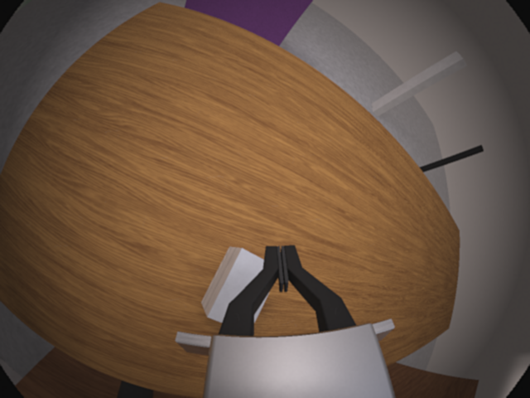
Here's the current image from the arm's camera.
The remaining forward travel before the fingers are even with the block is 0.6 in.
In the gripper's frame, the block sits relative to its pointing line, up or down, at 2.2 in down.
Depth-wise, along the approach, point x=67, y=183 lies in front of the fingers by 1.7 in.
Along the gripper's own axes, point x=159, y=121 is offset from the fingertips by 5.8 in to the left, 3.2 in up and 5.5 in forward.
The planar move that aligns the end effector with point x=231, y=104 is 2.3 in to the left and 3.7 in up.
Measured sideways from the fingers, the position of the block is 1.7 in to the left.
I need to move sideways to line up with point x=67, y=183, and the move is 9.8 in to the left.
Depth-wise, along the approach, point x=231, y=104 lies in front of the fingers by 8.0 in.
